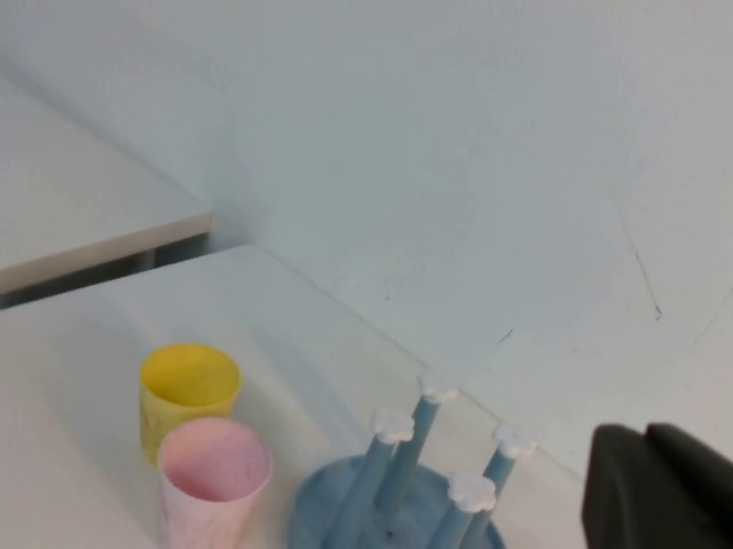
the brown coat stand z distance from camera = no brown coat stand in this image
point (384, 184) range from camera = 28.1 inches
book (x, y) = not visible
stand position in the image = (332, 508)
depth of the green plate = green plate not found
